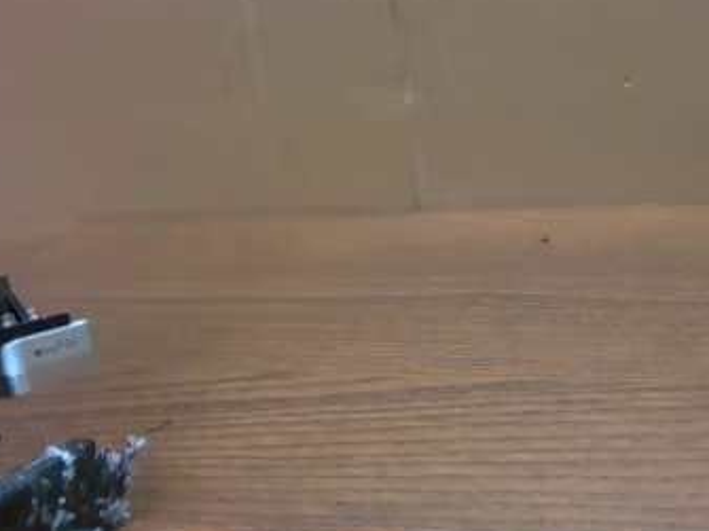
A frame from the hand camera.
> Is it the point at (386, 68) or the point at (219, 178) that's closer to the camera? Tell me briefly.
The point at (386, 68), by the look of it.
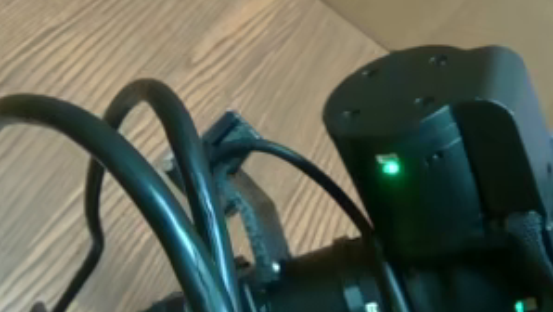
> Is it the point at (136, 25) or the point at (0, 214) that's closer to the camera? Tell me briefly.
The point at (0, 214), by the look of it.
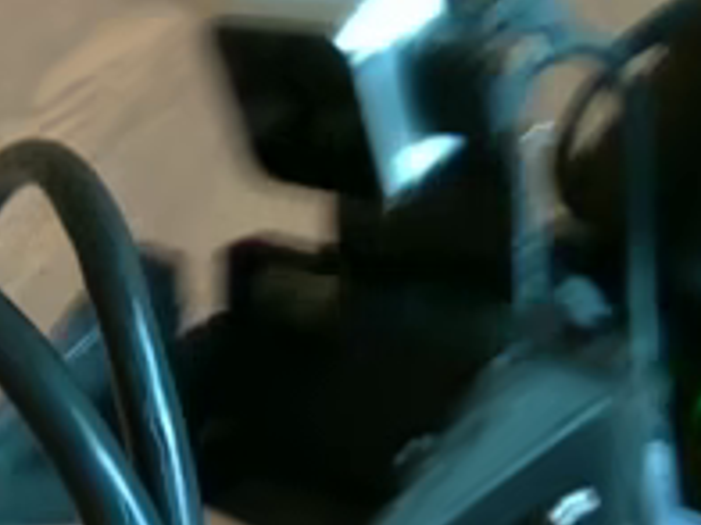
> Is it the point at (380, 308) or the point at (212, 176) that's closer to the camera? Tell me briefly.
The point at (380, 308), by the look of it.
